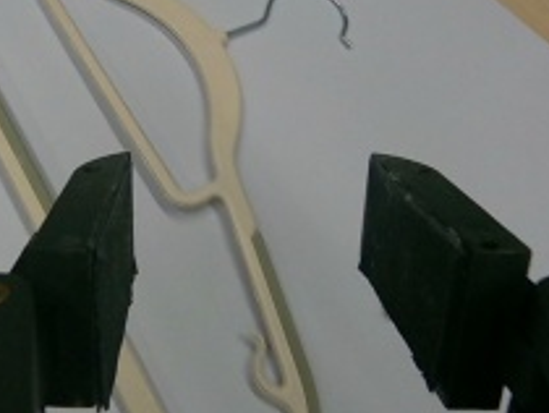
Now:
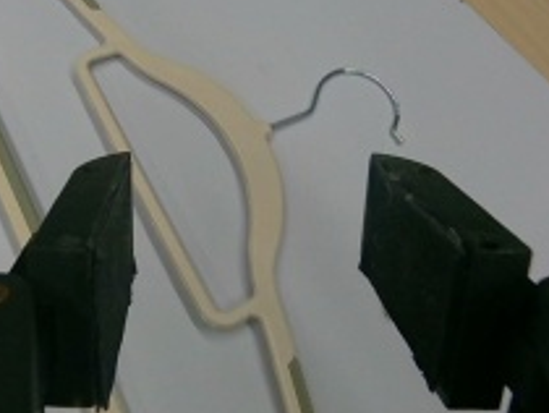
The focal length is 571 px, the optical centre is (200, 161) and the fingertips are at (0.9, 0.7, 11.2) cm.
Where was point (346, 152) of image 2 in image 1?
[298, 55]
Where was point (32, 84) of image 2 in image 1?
out of view
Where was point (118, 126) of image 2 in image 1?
[82, 37]
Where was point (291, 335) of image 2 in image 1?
[251, 210]
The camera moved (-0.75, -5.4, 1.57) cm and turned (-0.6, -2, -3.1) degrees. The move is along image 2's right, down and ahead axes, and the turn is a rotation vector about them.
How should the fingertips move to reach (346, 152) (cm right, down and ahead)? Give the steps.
Same point in image 1: (298, 55)
Lens distortion: small
With the camera's turn undone = (298, 55) rotated by (0.6, 2, 3.1) degrees = (325, 54)
Disparity in y = 54 − 152 = -98 px
Pixels from centre = 54 − 161 = -107 px
Depth = (focal length × move down − pixels from centre × move ahead) / disparity = (571 × (-5.4) − (-107) × 1.57) / (-98) = (-3083.4 − (-167.99)) / (-98) = -2915.41 / (-98) = 29.7 cm
Right of the camera = (x − centre x) × depth / focal length = (346 − 200) × 29.7 / 571 = 7.6 cm
Down from the camera = (y − centre y) × depth / focal length = (152 − 161) × 29.7 / 571 = -0.5 cm
Offset = (right, down, depth) − fingertips = (7.6, -0.5, 29.7) − (0.9, 0.7, 11.2) = (6.7, -1.2, 18.5) cm
Between the fingers? no
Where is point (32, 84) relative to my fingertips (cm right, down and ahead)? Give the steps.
Same point in image 1: out of view, so can't triangulate
Depth ≈ 28.7 cm
Right of the camera = (x − centre x) × depth / focal length = (32 − 200) × 28.7 / 571 = -8.4 cm
Down from the camera = (y − centre y) × depth / focal length = (84 − 161) × 28.7 / 571 = -3.9 cm
Offset = (right, down, depth) − fingertips = (-8.4, -3.9, 28.7) − (0.9, 0.7, 11.2) = (-9.3, -4.6, 17.5) cm
Between the fingers? no
